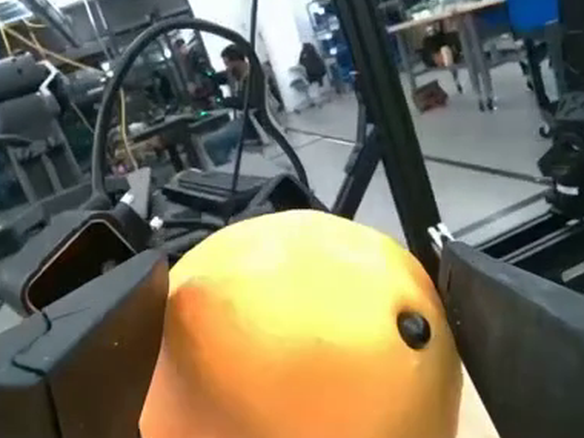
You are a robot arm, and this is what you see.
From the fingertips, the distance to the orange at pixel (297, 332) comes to 23 mm.
